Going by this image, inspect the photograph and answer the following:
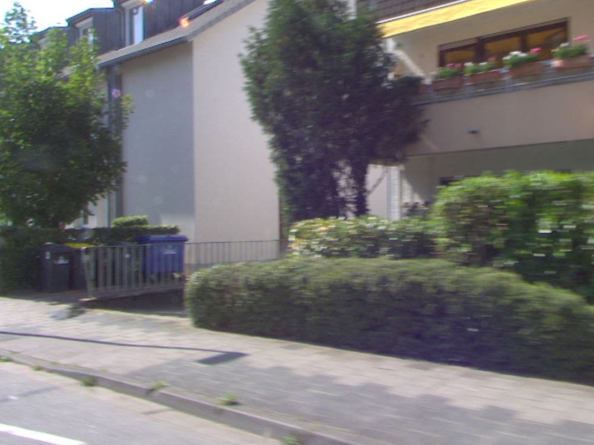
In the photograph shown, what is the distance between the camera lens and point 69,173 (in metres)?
14.6

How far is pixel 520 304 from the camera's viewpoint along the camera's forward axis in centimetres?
533

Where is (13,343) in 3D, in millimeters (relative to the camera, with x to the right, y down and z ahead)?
(-3824, 1587, 8342)

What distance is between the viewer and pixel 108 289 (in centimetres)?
1412

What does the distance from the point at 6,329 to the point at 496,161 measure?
30.5 feet

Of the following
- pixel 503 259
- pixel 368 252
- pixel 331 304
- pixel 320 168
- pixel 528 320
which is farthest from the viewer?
pixel 320 168

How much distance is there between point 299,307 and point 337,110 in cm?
363

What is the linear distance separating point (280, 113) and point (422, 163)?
377cm

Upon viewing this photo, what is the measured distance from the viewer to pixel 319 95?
9.75 m

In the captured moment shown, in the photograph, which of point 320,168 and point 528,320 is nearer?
point 528,320

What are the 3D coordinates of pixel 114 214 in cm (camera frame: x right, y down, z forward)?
(-589, -25, 1969)

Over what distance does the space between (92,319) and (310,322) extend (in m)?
4.47

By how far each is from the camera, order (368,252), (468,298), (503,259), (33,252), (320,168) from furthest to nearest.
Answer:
(33,252) > (320,168) > (368,252) > (503,259) > (468,298)

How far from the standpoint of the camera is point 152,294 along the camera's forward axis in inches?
491

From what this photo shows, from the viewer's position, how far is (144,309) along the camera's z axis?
11.8m

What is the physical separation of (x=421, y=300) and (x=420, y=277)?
0.90 ft

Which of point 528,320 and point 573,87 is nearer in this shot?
point 528,320

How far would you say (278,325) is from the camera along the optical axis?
7647 mm

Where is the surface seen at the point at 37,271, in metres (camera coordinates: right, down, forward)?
(-6.02, 1.10, 14.30)

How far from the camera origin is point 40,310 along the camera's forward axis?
446 inches

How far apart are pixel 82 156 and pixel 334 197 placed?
23.6ft

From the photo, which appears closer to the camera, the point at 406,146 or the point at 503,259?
the point at 503,259

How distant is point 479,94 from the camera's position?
1020cm
